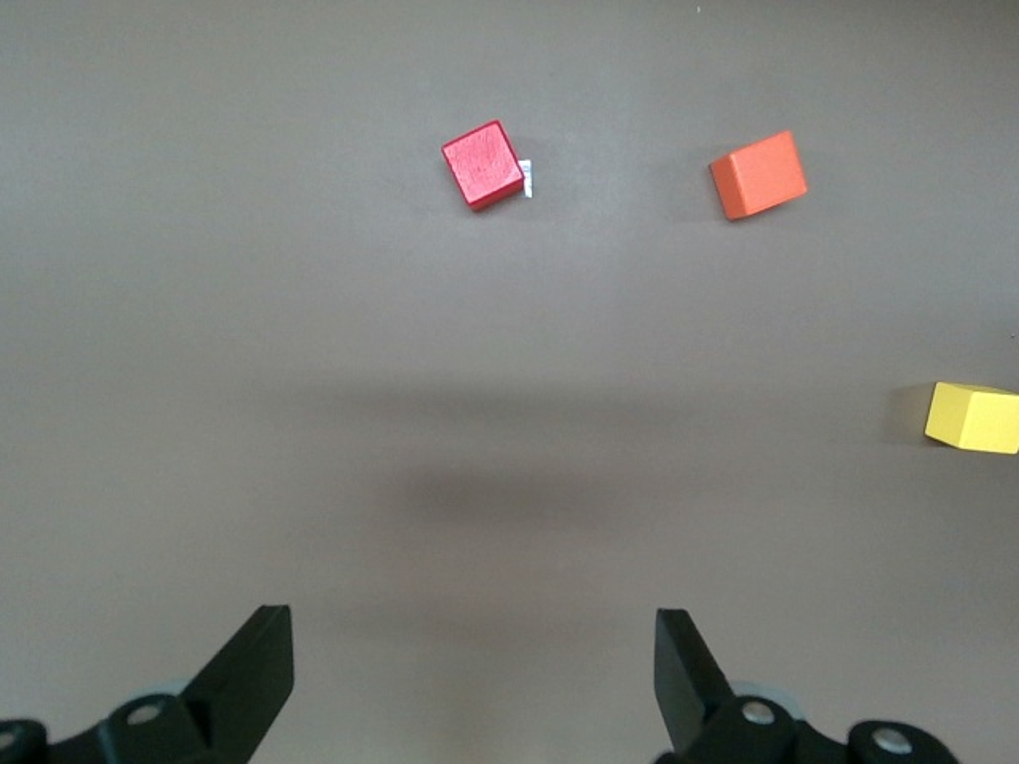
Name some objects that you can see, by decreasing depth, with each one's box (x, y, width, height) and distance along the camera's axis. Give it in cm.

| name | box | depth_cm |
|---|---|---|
| yellow block | [925, 382, 94, 72] | 50.5 |
| red block | [443, 121, 81, 89] | 46.7 |
| orange block | [710, 131, 97, 89] | 46.6 |

